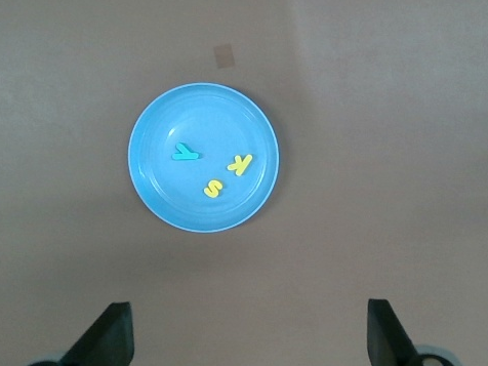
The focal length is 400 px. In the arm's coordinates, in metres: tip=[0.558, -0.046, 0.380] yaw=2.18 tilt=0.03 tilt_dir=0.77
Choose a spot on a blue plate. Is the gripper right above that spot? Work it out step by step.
Blue plate: at (188, 137)
Spot straight below the gripper: (268, 172)
Gap right in the image: about -0.107 m
Gap up in the image: about 0.048 m
Image right, in the arm's axes = (cos(yaw), sin(yaw)) = (cos(2.18), sin(2.18)) = (-0.572, 0.820)
Image up, in the arm's axes = (-sin(yaw), cos(yaw)) = (-0.820, -0.572)
Move = gap right * image right + gap up * image up = -0.107 * (-0.572, 0.820) + 0.048 * (-0.820, -0.572) = (0.022, -0.115) m
Goal = tip + move = (0.558, -0.046) + (0.022, -0.115) = (0.580, -0.161) m
Distance to move = sqrt(0.022^2 + (-0.115)^2) = 0.117 m
Lined up (within 0.02 m)? 0.117 >= 0.02, so no
